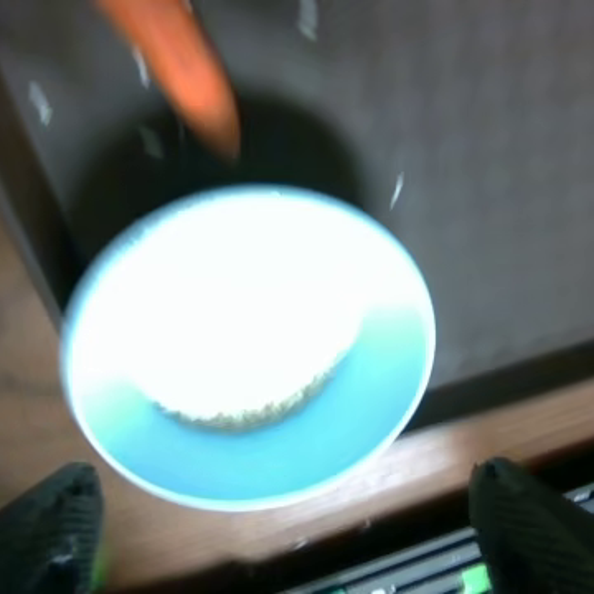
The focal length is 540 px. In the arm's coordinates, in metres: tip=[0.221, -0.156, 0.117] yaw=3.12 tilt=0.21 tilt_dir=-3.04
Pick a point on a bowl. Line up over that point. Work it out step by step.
Bowl: pixel (230, 471)
Where the gripper would land: (222, 261)
Error right in the picture ≈ -0.003 m
Error up in the picture ≈ -0.080 m
Picture right, in the arm's axes = (cos(yaw), sin(yaw)) = (cos(3.12), sin(3.12)) = (-1.000, 0.022)
Picture up, in the arm's axes = (-sin(yaw), cos(yaw)) = (-0.022, -1.000)
Move = error right × picture right + error up × picture up = -0.003 × (-1.000, 0.022) + (-0.080) × (-0.022, -1.000) = (0.005, 0.080) m
New position = tip + move = (0.221, -0.156) + (0.005, 0.080) = (0.226, -0.076) m
Distance to move = √(0.005² + 0.080²) = 0.080 m
Lined up before moving (within 0.02 m)? 0.080 ≥ 0.02, so no
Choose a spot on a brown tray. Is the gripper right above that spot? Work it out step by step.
Brown tray: pixel (589, 236)
Where the gripper would land: (222, 261)
Error right in the picture ≈ 0.160 m
Error up in the picture ≈ -0.002 m
Picture right, in the arm's axes = (cos(yaw), sin(yaw)) = (cos(3.12), sin(3.12)) = (-1.000, 0.022)
Picture up, in the arm's axes = (-sin(yaw), cos(yaw)) = (-0.022, -1.000)
Move = error right × picture right + error up × picture up = 0.160 × (-1.000, 0.022) + (-0.002) × (-0.022, -1.000) = (-0.160, 0.006) m
New position = tip + move = (0.221, -0.156) + (-0.160, 0.006) = (0.061, -0.150) m
Distance to move = √((-0.160)² + 0.006²) = 0.160 m
Lined up (within 0.02 m)? 0.160 ≥ 0.02, so no
